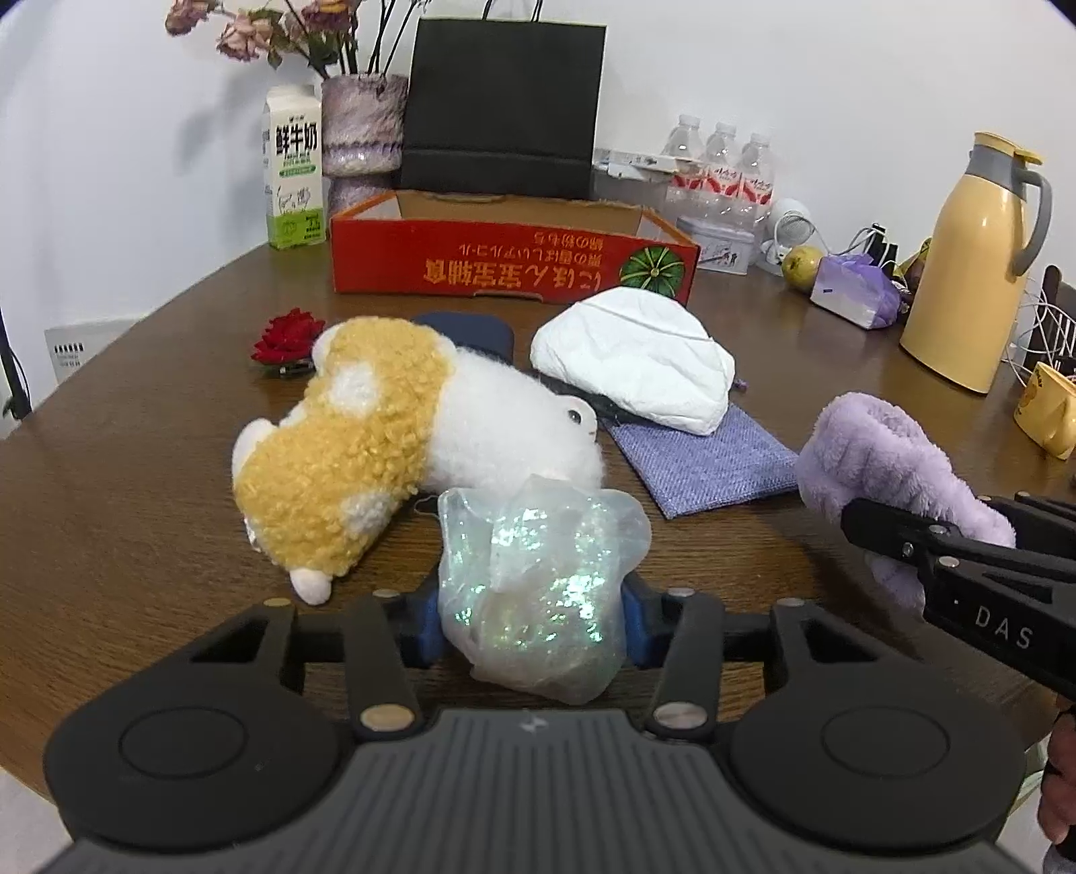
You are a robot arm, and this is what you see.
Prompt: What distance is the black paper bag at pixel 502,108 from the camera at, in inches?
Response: 21.3 in from the camera.

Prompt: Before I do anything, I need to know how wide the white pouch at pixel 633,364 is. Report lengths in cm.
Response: It's about 10.4 cm across.

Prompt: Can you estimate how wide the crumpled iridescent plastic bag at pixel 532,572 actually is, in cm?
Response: About 4.5 cm.

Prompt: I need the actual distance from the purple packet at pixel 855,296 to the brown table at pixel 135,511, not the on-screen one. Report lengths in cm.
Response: Roughly 72.8 cm in a straight line.

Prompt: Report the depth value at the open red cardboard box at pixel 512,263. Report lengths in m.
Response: Approximately 0.407 m.

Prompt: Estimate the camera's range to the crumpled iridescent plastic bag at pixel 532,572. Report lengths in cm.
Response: About 11.3 cm from the camera.

